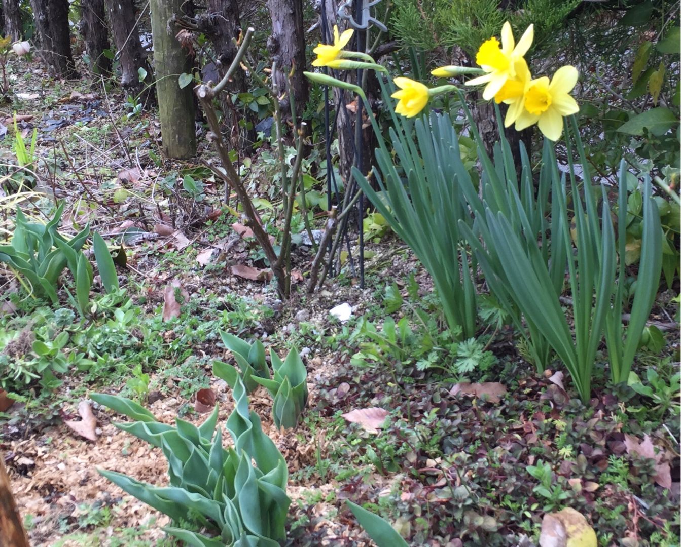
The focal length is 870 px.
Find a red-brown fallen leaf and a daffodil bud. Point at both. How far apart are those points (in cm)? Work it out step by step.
Red-brown fallen leaf: pixel (480, 390), depth ≈ 99.4 cm
Daffodil bud: pixel (332, 81), depth ≈ 92.9 cm
Gap in the image plane ≈ 37.6 cm
Depth gap = 99.4 − 92.9 = 6.5 cm
Straight-line distance = √(gap in the image plane² + depth gap²) = √(37.6² + 6.5²) = 38.2 cm
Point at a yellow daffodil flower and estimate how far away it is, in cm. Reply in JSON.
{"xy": [500, 59], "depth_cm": 75.7}
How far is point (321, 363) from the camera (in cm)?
113.6
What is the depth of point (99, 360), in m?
1.135
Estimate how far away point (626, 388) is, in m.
0.926
